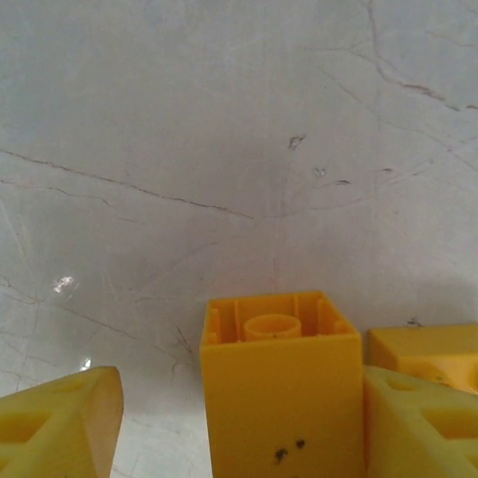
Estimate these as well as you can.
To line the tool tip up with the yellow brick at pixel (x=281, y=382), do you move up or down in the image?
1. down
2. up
2
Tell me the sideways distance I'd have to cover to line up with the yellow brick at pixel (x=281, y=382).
Right by 0.9 centimetres.
